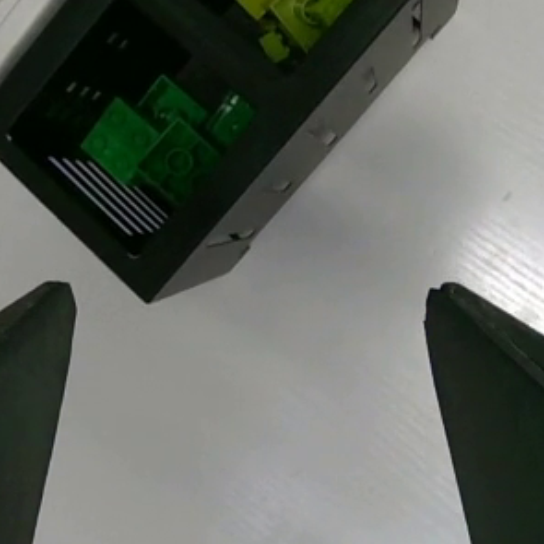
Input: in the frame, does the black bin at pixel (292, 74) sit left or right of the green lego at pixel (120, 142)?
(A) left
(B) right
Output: B
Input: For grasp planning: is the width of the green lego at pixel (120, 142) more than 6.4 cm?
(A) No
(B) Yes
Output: A
